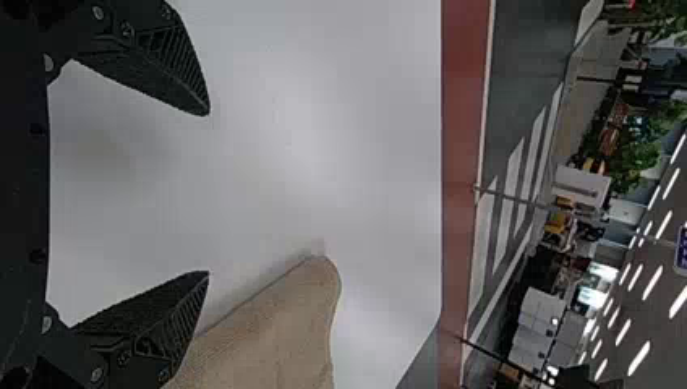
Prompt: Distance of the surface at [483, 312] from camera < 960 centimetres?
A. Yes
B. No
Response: A

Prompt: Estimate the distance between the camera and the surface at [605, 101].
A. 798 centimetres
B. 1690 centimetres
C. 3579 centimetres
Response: A

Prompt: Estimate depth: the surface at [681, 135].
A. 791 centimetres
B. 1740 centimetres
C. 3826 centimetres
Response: A

